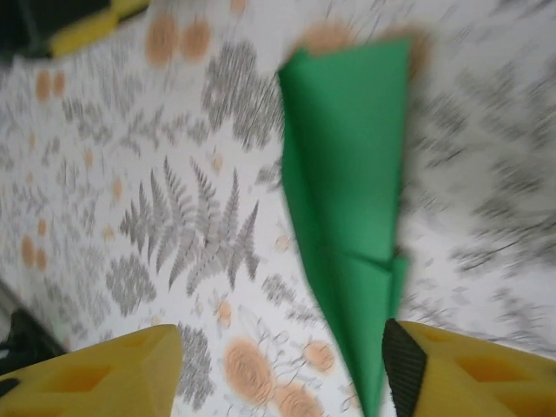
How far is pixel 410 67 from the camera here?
0.158 m

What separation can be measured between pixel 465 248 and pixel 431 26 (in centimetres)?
10.1

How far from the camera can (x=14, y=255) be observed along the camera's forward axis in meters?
0.448

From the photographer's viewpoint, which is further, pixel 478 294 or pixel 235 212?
pixel 235 212

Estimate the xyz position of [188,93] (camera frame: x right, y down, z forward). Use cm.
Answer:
(-6.7, -8.3, 24.6)

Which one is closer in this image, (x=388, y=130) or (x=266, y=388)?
(x=388, y=130)

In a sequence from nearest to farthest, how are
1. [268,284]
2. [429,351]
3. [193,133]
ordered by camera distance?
[429,351] < [268,284] < [193,133]

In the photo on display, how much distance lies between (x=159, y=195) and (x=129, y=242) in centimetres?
5.9

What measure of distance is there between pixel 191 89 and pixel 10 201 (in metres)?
0.371

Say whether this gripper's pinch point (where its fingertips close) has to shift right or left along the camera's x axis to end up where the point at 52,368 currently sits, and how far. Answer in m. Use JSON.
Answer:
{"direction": "left", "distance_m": 0.046}

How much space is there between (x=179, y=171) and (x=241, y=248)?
8.0 cm

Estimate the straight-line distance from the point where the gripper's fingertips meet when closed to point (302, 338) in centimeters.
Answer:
11.0

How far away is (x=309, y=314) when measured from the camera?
0.632ft

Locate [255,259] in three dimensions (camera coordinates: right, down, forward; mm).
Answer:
(-16, 32, 214)

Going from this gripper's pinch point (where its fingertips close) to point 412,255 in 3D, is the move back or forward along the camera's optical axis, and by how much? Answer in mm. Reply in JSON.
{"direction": "forward", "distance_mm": 67}

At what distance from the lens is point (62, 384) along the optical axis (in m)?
0.065

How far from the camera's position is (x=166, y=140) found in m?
0.261

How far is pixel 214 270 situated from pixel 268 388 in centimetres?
8.3

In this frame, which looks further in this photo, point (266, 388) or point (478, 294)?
point (266, 388)

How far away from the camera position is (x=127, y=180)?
292 mm

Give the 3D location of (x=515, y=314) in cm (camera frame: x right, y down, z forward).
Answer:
(9.6, 4.3, 13.7)

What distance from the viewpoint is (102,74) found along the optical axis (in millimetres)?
312

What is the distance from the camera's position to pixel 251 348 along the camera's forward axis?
0.218 m

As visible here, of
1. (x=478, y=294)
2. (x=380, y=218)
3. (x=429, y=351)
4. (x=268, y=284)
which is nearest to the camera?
(x=429, y=351)

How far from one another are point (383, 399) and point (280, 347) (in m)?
0.064

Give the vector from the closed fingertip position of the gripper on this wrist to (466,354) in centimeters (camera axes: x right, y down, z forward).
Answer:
(3.8, -0.5, -2.2)

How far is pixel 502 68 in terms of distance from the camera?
138mm
